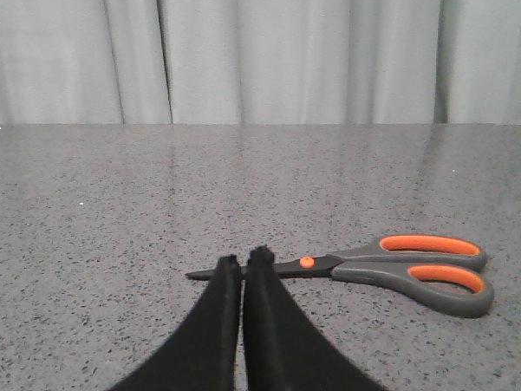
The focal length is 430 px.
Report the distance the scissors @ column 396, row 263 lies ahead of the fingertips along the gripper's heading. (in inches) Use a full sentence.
Along the tool axis, the scissors @ column 396, row 263 sits beyond the tool tip by 5.7 in.
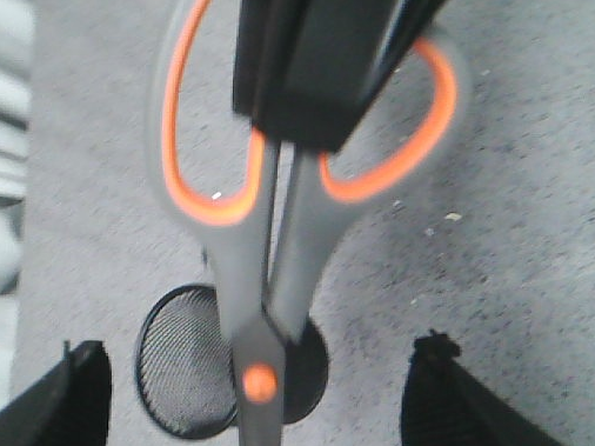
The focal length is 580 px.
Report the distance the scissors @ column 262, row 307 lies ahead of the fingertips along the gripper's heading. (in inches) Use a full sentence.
Along the tool axis, the scissors @ column 262, row 307 sits beyond the tool tip by 1.4 in.
